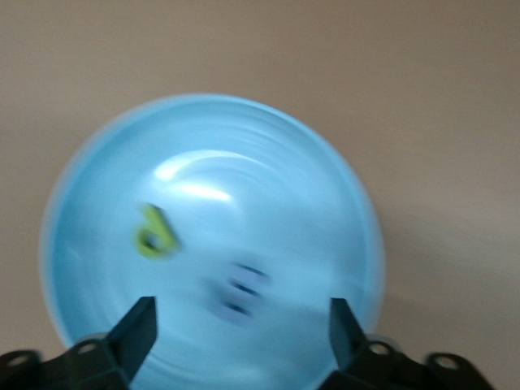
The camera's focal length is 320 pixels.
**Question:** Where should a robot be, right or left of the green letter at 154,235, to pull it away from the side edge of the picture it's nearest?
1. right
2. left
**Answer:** 1.

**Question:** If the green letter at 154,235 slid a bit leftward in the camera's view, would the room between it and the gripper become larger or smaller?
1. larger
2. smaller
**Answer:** 1.

